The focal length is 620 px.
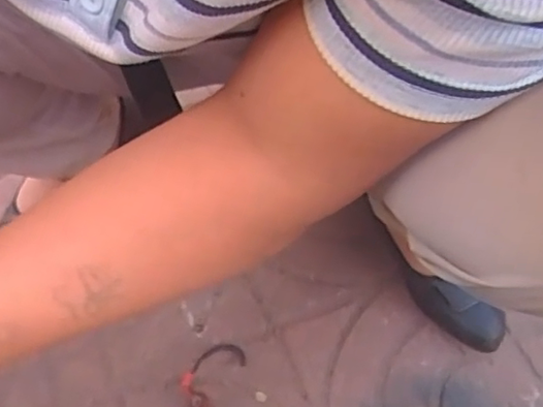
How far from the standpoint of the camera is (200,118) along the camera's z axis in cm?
28.9

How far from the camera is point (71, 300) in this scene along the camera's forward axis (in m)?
0.27

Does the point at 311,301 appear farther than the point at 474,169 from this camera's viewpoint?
Yes

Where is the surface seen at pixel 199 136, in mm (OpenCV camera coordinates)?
(-32, -30, 283)

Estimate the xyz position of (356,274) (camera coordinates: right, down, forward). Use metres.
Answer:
(0.083, 0.068, 0.599)

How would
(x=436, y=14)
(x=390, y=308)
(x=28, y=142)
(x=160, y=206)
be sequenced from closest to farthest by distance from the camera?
1. (x=436, y=14)
2. (x=160, y=206)
3. (x=28, y=142)
4. (x=390, y=308)

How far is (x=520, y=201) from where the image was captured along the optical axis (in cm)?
23.2

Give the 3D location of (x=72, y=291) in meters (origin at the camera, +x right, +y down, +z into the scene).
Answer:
(-0.084, 0.037, 0.269)

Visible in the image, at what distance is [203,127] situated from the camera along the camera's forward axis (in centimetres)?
28.5

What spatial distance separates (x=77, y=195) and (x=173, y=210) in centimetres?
4.6

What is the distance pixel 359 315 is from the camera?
0.58m

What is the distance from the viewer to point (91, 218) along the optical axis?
0.898 feet

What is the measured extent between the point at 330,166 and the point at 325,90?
36 mm

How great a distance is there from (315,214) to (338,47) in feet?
0.26

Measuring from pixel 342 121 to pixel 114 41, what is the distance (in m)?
0.11

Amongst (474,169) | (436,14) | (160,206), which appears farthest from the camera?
(160,206)

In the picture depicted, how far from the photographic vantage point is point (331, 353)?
0.56 metres

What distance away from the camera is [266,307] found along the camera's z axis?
59.5cm

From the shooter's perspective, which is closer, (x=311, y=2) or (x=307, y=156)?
(x=311, y=2)

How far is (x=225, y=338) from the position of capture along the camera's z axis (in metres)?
0.58

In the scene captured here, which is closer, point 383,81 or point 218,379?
point 383,81

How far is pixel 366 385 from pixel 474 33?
1.339ft

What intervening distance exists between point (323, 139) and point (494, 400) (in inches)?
14.70
